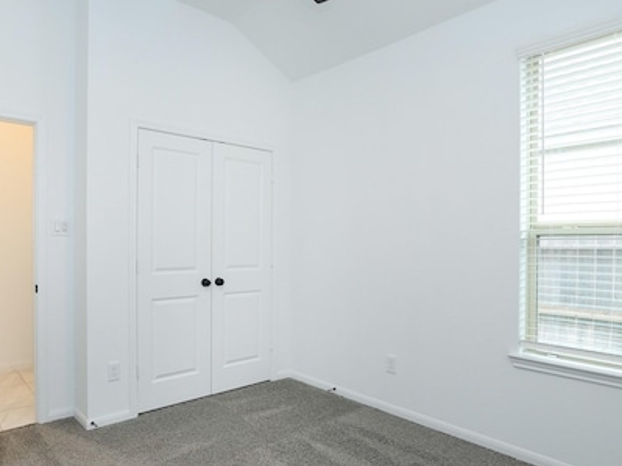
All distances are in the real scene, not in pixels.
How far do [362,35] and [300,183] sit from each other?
4.34 ft

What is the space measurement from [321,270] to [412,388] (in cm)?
122

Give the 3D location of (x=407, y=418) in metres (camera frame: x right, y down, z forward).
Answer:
(0.68, 1.33, 3.15)

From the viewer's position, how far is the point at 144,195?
3.15 meters

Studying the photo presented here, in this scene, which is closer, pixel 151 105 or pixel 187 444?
pixel 187 444

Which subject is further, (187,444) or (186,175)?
(186,175)

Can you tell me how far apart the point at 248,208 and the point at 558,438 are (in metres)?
2.70

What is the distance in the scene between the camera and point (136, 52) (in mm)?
3120

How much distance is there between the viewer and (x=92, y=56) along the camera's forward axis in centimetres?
292

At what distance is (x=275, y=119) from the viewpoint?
4020 millimetres

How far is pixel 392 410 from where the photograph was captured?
10.7ft

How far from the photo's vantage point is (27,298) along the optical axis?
413cm

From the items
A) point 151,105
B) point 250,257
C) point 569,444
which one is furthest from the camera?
point 250,257

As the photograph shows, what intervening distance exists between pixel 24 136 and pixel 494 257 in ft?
14.0

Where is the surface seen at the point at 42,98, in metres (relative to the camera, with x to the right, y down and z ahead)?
(-1.87, -0.93, 2.95)

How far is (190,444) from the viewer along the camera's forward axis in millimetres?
2644

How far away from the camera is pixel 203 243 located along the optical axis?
3.49 meters

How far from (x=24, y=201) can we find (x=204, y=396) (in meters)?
2.63

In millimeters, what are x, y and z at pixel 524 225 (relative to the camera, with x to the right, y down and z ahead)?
(1253, -43, 2695)

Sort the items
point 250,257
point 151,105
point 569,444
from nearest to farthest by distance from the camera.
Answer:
point 569,444 → point 151,105 → point 250,257

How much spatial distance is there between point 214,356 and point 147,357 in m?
0.59

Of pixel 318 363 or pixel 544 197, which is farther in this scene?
pixel 318 363

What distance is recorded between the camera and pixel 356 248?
3.54 metres
